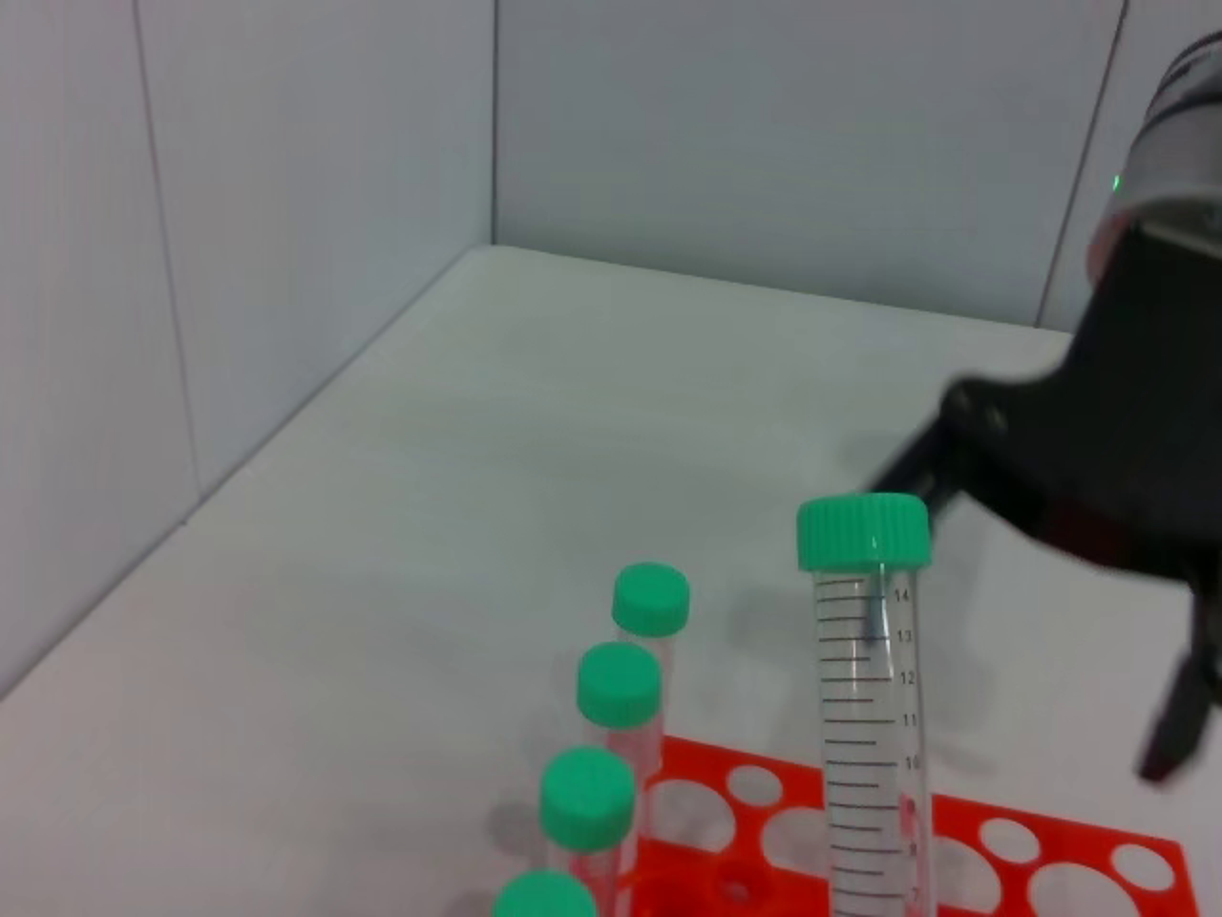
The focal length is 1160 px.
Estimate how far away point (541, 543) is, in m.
0.516
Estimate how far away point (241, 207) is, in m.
0.501
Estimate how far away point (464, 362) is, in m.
0.656
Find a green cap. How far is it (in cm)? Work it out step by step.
Location: (587, 793)
Opposite edges: (588, 747), (588, 851)
Size in the image = 851 - 747 = 104 px
Real size ≈ 2.1 cm
Distance = focal length × real size / size in the image = 1160 × 2.1 / 104 = 23.4 cm
